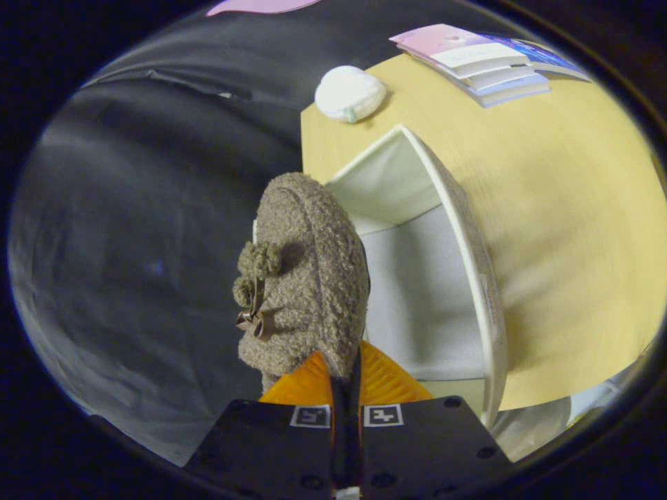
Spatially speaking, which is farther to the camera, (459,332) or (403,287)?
(403,287)

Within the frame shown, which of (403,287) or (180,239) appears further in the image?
(180,239)

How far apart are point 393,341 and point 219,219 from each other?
0.43 metres

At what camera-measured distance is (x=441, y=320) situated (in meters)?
0.24

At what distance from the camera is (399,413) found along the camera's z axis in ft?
0.19

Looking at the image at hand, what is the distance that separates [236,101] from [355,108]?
0.47 metres

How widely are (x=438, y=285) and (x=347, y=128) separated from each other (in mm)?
408

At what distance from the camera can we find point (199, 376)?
311mm

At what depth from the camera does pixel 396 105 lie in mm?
343

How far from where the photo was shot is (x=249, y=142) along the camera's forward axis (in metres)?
0.57

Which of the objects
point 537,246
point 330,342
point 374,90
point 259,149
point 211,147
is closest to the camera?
point 330,342

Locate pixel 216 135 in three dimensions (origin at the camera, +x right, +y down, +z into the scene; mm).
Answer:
(-328, -363, 494)

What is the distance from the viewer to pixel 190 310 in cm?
35.0

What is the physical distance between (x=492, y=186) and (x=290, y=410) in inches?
12.45

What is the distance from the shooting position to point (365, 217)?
0.857 feet

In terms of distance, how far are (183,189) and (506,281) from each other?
1.972ft

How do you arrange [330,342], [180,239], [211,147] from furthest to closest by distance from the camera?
[211,147], [180,239], [330,342]

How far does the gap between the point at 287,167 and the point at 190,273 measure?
46.7 centimetres

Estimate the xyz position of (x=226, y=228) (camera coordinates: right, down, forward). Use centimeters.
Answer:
(-23.5, -5.4, 45.8)

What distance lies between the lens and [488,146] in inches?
8.97

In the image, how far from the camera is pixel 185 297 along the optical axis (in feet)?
1.15

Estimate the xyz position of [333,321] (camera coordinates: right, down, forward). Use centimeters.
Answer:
(0.0, 4.1, 10.9)
